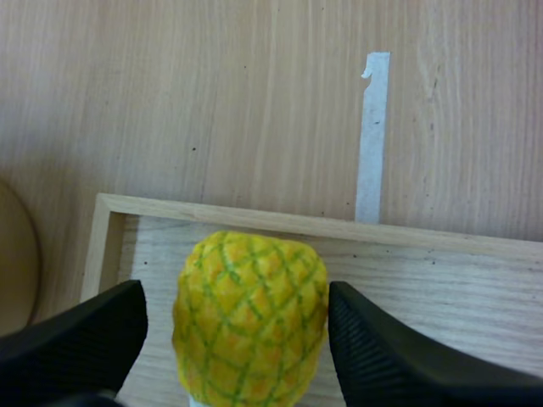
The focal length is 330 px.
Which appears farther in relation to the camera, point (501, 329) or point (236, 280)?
point (501, 329)

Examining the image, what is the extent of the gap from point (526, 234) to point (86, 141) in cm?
23.7

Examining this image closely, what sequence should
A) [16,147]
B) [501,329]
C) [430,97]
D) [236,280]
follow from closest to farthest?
1. [236,280]
2. [501,329]
3. [430,97]
4. [16,147]

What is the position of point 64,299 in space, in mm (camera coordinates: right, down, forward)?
(-115, 51, 179)

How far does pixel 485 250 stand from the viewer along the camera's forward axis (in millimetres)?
137

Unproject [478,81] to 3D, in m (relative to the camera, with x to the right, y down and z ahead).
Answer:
(0.105, -0.064, 0.167)

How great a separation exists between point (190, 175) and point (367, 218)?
9.6 cm

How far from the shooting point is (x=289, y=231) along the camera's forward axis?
0.481 ft

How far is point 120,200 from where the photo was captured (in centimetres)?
15.5

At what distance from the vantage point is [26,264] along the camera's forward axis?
0.166 m

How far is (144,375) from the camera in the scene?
6.38 inches

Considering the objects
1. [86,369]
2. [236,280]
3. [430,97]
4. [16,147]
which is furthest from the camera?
[16,147]

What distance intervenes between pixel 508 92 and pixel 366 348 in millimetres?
158

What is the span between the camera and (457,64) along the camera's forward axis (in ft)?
0.552

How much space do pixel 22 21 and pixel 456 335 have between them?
294mm

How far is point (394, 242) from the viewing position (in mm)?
141

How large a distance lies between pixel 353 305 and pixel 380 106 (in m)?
0.116

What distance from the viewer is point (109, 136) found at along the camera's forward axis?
0.185m

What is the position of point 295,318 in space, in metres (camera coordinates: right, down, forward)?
(0.007, 0.037, 0.107)

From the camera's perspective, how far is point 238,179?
0.574 feet

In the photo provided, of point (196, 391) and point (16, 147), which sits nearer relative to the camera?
point (196, 391)

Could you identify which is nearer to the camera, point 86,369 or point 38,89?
point 86,369

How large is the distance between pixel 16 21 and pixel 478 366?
0.275 metres
